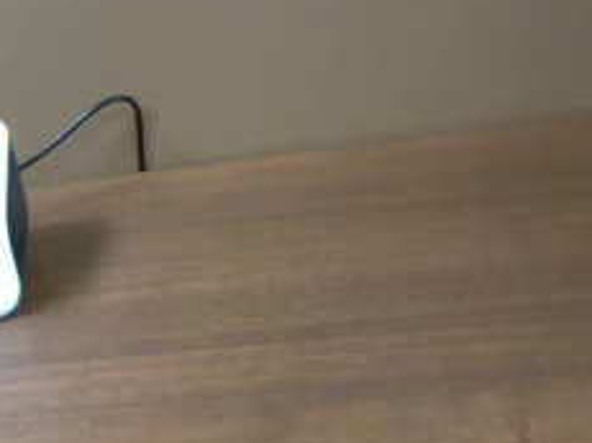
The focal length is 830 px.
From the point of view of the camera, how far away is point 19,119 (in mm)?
630

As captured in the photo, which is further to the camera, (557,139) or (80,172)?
(80,172)

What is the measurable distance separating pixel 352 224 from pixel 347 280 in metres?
0.064

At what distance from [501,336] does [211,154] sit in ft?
0.998

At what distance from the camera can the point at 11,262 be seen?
475mm

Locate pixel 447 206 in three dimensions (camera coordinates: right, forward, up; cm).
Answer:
(9.6, 53.6, 1.1)

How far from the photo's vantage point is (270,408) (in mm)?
391

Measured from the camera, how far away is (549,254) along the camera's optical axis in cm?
47.1

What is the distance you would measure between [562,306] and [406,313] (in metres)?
0.078

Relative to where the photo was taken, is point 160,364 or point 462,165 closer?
point 160,364

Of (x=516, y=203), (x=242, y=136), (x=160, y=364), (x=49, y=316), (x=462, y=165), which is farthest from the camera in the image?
(x=242, y=136)

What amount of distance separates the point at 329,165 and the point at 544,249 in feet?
0.607

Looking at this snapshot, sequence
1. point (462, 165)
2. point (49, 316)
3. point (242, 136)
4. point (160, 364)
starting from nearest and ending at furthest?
point (160, 364) < point (49, 316) < point (462, 165) < point (242, 136)

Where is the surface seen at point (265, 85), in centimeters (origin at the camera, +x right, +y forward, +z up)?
(-2.4, 61.8, 10.2)

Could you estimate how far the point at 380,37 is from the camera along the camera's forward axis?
600 mm

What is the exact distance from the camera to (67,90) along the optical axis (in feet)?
2.030

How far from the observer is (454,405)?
14.84 inches

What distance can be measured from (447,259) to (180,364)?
0.161 metres

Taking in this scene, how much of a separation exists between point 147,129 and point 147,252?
137 mm

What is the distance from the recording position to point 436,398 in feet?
1.258

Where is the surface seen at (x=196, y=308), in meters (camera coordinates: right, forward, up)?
(-0.057, 0.472, -0.048)

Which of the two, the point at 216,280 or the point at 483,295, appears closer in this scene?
the point at 483,295

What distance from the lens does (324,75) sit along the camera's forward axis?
2.018 feet
